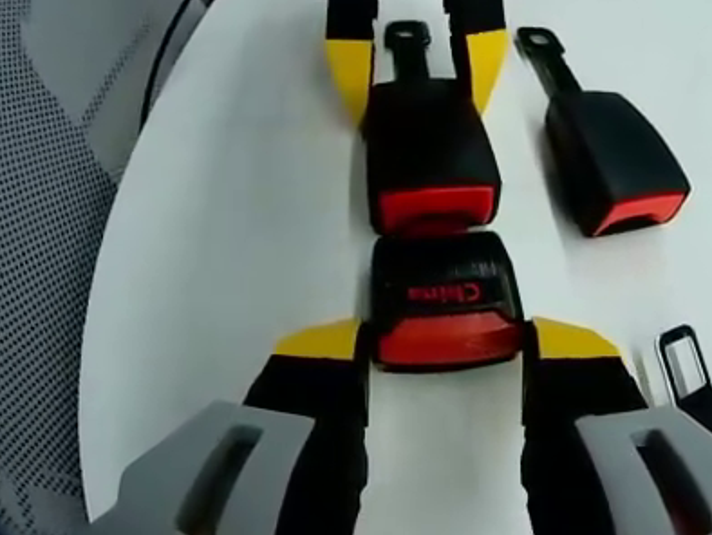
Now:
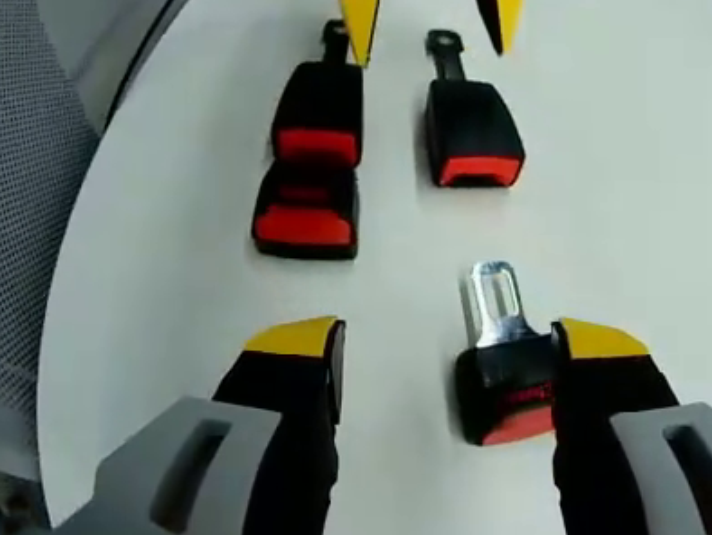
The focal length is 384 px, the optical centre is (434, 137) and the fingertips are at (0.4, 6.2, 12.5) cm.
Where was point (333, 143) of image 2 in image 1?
[459, 202]
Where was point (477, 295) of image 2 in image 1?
[661, 370]
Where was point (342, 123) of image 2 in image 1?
[463, 172]
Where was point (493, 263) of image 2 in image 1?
[674, 330]
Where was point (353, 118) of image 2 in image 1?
[479, 163]
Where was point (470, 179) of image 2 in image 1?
[626, 223]
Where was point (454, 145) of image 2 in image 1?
[613, 185]
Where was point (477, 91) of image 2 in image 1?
[606, 105]
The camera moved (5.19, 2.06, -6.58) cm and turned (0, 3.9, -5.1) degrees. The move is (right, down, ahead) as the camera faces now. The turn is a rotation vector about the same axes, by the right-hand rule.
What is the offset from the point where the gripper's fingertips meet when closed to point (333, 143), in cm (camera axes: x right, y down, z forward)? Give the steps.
In image 1: (459, 202)
Lens distortion: small
Corrected for the turn = (459, 202) rotated by (0, -3.9, 5.1) degrees = (427, 203)
Disparity in x = 427 - 333 = 94 px
Pixels from centre = 427 - 434 = -7 px
Depth = (focal length · move right - pixels from centre · move ahead) / disparity = (384 · 5.19 - (-7) · (-6.58)) / 94 = (1992.96 - 46.06) / 94 = 1946.9 / 94 = 20.7 cm
Right of the camera = (x - centre x) · depth / focal length = (333 - 434) · 20.7 / 384 = -5.4 cm
Down from the camera = (y - centre y) · depth / focal length = (143 - 137) · 20.7 / 384 = 0.3 cm
From the fingertips = (right, down, depth) - fingertips = (-5.4, 0.3, 20.7) - (0.4, 6.2, 12.5) = (-5.8, -5.9, 8.2) cm
Between the fingers? no
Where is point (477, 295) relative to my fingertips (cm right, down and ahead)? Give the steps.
In image 1: (661, 370)
Lens distortion: too large to triangulate
Estimated depth ≈ 19.1 cm
Right of the camera ≈ 2.3 cm
Down from the camera ≈ 8.4 cm
From the fingertips = (right, down, depth) - fingertips = (2.3, 8.4, 19.1) - (0.4, 6.2, 12.5) = (1.9, 2.2, 6.6) cm
Between the fingers? no
